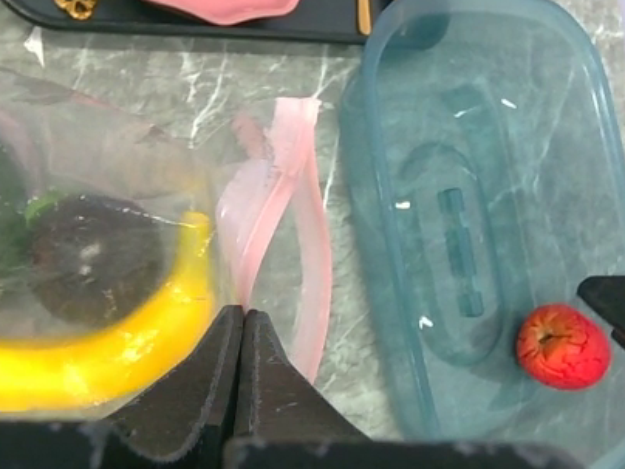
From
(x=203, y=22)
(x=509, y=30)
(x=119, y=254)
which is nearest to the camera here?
(x=119, y=254)

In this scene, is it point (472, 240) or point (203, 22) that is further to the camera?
point (472, 240)

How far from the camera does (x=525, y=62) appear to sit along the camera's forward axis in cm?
54.7

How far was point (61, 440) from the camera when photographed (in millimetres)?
32

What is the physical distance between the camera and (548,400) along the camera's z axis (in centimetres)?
53.8

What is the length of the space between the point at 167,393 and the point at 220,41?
0.357 meters

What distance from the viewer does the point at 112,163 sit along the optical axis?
13.08 inches

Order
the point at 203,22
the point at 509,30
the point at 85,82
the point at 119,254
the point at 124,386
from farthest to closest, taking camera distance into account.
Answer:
1. the point at 509,30
2. the point at 203,22
3. the point at 85,82
4. the point at 119,254
5. the point at 124,386

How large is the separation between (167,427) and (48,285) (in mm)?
255

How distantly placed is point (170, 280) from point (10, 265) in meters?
0.083

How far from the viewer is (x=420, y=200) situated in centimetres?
48.5

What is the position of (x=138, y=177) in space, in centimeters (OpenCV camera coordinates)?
(-9.8, -3.2, 33.4)

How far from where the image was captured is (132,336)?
0.279 meters

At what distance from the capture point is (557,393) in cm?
54.5

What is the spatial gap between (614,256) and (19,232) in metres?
0.547

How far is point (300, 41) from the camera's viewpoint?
0.437 meters

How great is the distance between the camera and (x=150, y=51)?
0.380m

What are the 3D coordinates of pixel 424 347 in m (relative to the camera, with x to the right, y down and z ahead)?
(0.085, 0.087, 0.470)

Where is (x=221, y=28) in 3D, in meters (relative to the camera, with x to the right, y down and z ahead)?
(-0.060, -0.135, 0.397)

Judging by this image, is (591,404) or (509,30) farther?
(591,404)

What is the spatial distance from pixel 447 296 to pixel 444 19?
208 mm

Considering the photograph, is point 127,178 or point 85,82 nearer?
point 127,178

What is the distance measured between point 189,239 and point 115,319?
57mm
